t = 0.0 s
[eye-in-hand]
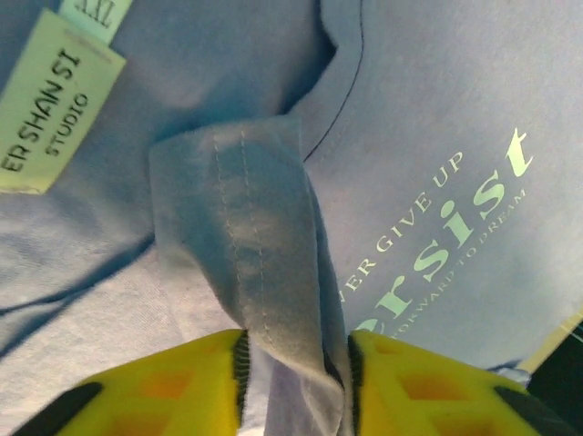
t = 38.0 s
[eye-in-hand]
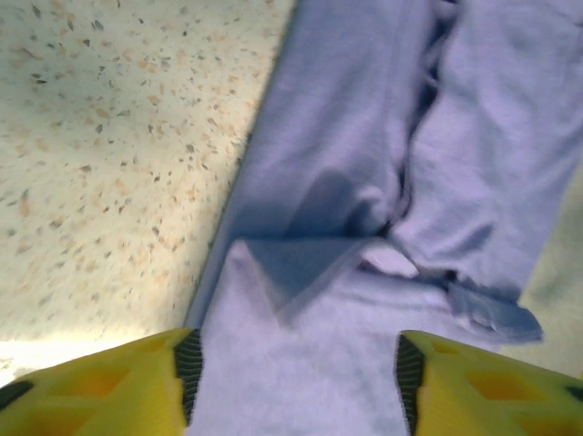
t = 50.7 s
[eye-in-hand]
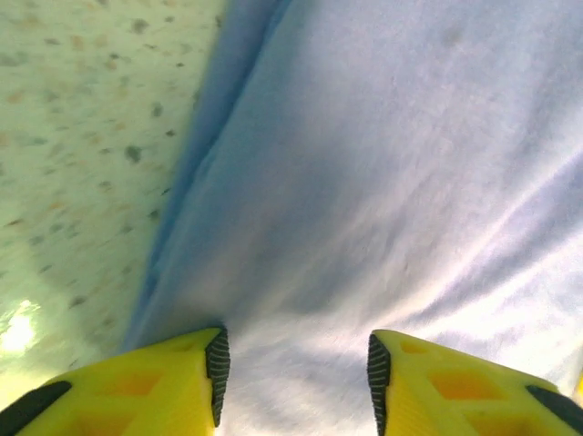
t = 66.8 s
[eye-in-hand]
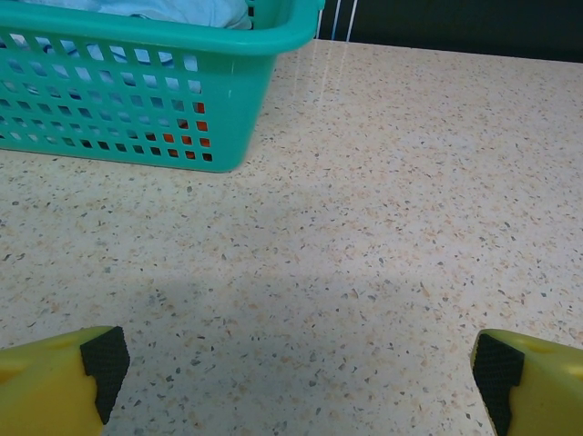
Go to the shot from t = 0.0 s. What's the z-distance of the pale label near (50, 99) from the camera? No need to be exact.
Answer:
8 centimeters
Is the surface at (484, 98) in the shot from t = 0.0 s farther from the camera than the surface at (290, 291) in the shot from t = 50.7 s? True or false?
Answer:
True
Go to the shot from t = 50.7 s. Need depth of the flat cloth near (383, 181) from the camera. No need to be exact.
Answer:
11 centimeters
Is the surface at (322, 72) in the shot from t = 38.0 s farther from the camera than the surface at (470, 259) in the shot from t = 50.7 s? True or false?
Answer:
True
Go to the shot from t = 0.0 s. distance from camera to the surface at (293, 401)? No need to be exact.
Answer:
11 centimeters
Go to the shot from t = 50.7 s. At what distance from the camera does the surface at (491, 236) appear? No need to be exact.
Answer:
14 centimeters
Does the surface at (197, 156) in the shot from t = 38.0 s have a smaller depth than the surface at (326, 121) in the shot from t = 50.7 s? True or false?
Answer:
False
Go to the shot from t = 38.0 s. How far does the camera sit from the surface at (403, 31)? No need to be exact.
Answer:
18 centimeters
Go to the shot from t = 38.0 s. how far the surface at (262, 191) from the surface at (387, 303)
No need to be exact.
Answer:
11 centimeters
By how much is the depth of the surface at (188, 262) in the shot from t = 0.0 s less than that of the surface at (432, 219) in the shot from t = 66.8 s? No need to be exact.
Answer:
13 centimeters
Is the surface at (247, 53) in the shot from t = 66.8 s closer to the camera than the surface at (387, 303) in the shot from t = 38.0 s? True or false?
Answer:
True
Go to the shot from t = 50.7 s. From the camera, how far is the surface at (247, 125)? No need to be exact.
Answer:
9 centimeters
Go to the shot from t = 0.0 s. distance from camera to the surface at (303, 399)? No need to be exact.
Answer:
10 centimeters
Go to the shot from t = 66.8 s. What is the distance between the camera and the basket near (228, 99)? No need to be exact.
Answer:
18 centimeters
